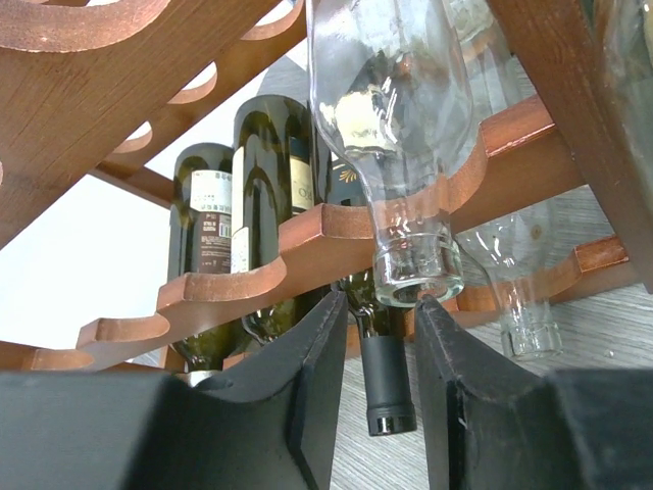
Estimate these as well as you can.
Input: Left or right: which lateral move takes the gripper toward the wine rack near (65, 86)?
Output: left
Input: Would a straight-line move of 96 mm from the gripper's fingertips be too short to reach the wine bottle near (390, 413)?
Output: Yes.
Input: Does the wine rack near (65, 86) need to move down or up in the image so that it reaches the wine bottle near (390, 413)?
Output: down
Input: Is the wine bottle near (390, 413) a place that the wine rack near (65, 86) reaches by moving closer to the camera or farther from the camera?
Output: farther
